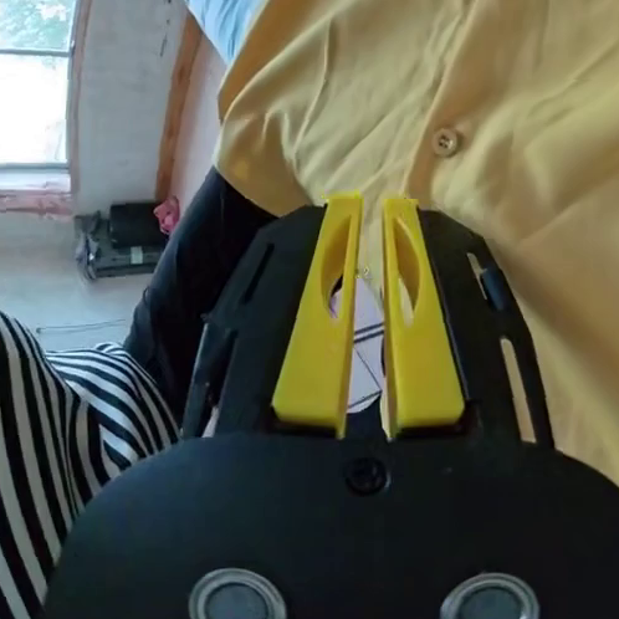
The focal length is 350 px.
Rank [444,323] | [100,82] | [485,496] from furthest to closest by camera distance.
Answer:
[100,82] → [444,323] → [485,496]

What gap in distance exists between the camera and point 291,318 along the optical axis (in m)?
0.08

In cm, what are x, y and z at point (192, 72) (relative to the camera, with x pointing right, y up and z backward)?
(-93.8, 163.4, -207.8)

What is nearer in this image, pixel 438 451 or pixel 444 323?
pixel 438 451

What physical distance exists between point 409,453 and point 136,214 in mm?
3322

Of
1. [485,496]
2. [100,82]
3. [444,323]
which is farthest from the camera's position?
[100,82]

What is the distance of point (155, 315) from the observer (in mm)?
347

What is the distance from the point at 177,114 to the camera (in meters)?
2.35

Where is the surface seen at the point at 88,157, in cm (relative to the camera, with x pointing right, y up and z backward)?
(-185.4, 108.2, -238.0)

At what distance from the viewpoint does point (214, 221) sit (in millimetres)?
303

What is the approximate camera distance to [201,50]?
1898 mm

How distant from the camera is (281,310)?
0.268 ft

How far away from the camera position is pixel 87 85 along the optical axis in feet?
6.29

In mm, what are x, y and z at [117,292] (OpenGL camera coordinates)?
(-1670, 60, -2860)

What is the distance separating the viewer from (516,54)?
88mm

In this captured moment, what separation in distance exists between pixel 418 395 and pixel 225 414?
37 millimetres

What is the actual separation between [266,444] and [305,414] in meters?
0.01

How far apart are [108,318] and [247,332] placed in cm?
311.4

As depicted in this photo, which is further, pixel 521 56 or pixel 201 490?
pixel 521 56

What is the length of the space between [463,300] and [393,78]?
0.13 m

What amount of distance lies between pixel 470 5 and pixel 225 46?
35.2 centimetres

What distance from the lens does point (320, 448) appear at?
0.188ft

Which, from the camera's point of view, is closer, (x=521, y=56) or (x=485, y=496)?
(x=485, y=496)
